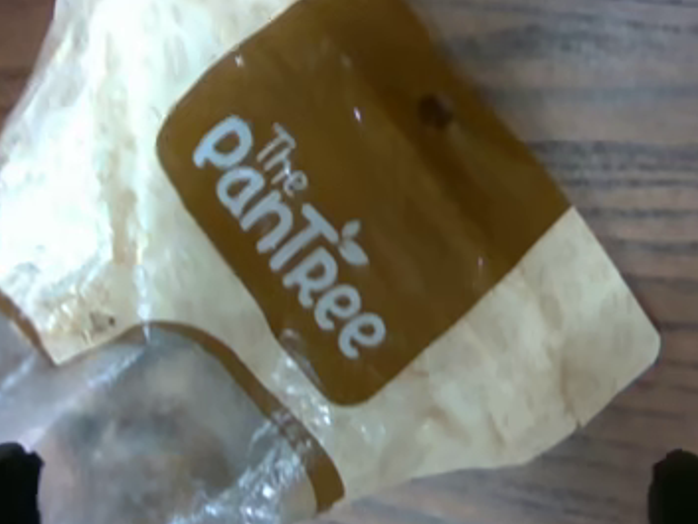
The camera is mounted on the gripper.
remaining TCP advance to the snack bag at (x=275, y=301) (centimeters)? Number only.
4.2
What's the sideways correction so the jaws line up with the snack bag at (x=275, y=301) (centimeters)?
left: 1.7
My hand camera: how far up or down to the snack bag at (x=275, y=301) from my aim (centimeters)?
up: 0.7
